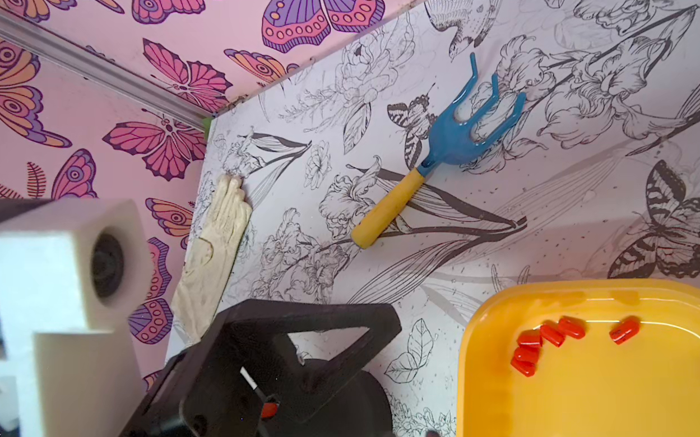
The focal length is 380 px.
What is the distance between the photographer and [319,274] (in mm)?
479

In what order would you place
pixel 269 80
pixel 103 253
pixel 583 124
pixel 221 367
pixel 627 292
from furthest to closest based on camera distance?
pixel 269 80, pixel 583 124, pixel 627 292, pixel 221 367, pixel 103 253

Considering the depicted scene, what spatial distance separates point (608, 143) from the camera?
0.272 metres

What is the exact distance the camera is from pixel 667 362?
20.9 cm

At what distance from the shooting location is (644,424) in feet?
0.690

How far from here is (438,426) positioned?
31.4 cm

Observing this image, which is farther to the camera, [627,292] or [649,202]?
[649,202]

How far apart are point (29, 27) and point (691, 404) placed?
0.951 metres

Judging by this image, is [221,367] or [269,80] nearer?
[221,367]

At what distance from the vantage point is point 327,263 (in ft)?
1.551

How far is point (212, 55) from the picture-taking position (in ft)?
2.288

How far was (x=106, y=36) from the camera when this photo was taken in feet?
2.304

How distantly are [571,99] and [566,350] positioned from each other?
0.637 feet

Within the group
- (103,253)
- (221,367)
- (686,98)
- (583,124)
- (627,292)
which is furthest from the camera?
(583,124)

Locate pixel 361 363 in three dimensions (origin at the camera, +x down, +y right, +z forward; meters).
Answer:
(0.069, 0.007, 0.190)

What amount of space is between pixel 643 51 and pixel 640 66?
0.012 metres

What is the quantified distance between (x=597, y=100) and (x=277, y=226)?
0.426m

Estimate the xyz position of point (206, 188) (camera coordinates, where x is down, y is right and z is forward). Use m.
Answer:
(-0.050, -0.262, 0.770)

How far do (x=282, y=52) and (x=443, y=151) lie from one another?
15.37 inches

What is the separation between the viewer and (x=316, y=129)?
0.560 m

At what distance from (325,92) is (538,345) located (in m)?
0.434

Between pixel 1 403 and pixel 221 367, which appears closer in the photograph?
pixel 1 403

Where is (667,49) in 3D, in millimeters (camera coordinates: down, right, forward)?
(-120, 240, 259)
